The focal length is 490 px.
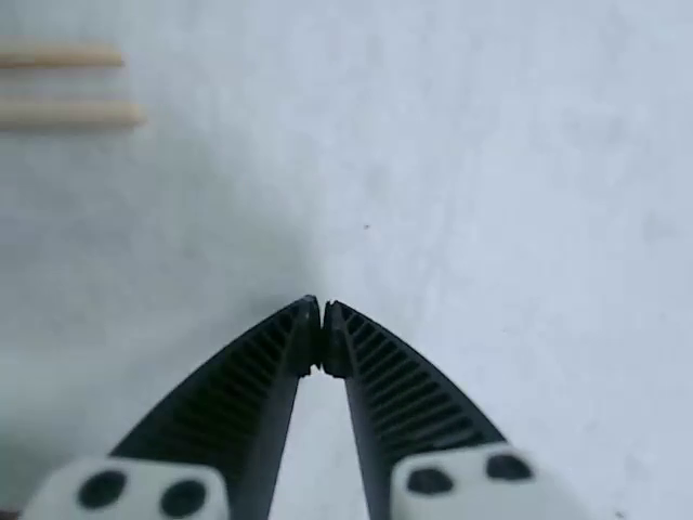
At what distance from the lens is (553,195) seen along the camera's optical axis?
179 millimetres

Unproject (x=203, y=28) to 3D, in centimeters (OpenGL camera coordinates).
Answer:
(-4.5, 6.7, -14.3)

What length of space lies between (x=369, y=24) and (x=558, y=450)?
177 millimetres

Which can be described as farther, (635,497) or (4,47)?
(635,497)

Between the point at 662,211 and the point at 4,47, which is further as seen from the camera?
the point at 662,211

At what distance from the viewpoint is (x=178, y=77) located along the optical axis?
0.472ft

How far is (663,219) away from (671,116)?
3.9 centimetres

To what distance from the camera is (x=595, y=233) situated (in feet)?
0.610

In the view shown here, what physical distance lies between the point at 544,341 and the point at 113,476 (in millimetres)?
157

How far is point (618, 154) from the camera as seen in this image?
0.600ft

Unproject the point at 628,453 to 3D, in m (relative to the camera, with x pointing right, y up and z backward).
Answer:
(0.116, -0.083, -0.210)

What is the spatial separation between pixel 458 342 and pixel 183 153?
11.6cm

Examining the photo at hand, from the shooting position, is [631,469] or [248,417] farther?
[631,469]

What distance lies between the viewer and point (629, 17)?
0.580 feet

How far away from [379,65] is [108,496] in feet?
0.450

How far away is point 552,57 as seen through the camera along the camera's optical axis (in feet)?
0.560

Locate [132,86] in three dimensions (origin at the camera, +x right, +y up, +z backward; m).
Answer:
(-0.065, 0.050, -0.141)

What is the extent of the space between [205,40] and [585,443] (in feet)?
0.675

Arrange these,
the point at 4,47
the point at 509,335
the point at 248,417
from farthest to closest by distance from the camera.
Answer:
the point at 509,335 > the point at 4,47 > the point at 248,417

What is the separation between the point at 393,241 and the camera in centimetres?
17.0

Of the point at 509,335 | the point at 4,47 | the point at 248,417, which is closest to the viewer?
the point at 248,417

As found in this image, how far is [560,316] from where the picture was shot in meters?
0.189

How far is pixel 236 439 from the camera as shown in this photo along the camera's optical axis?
88mm
